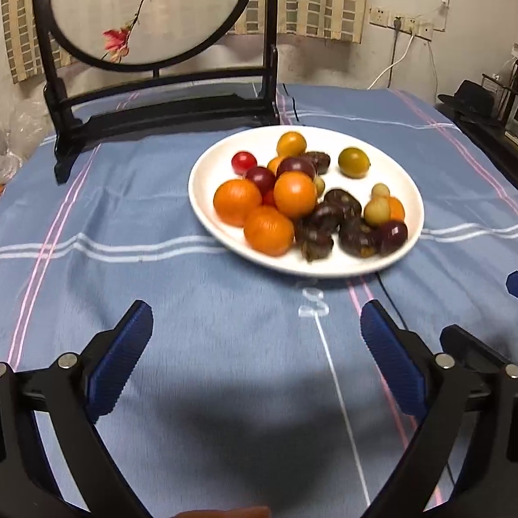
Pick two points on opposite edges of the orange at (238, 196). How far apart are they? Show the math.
Actual span: about 4.3 cm
Endpoints: (220, 218), (251, 182)
Span in the image = sqrt((251 - 220)^2 + (218 - 182)^2) = 48 px
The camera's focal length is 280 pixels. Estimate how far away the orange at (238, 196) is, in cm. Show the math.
Distance = focal length * actual span / span in the image = 280 * 4.3 / 48 = 25.1 cm
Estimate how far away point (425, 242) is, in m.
0.266
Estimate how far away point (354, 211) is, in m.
0.262
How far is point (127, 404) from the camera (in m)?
0.153
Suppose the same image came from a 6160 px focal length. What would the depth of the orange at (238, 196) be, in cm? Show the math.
Distance = focal length * actual span / span in the image = 6160 * 4.3 / 48 = 551.8 cm
